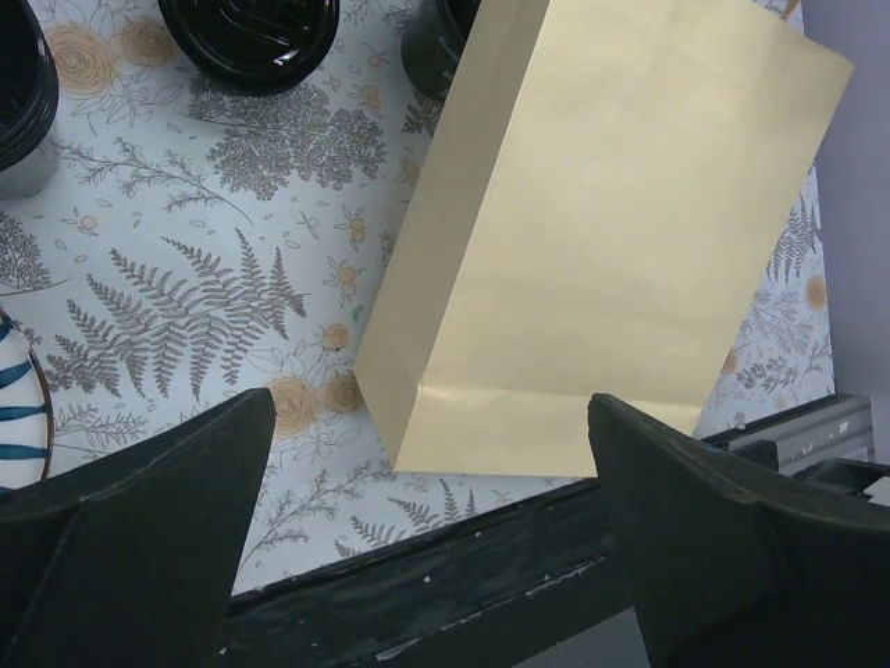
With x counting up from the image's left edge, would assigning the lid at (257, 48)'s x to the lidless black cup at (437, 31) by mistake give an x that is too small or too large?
Too small
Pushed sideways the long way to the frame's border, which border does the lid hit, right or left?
Right
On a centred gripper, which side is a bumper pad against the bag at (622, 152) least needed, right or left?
Left
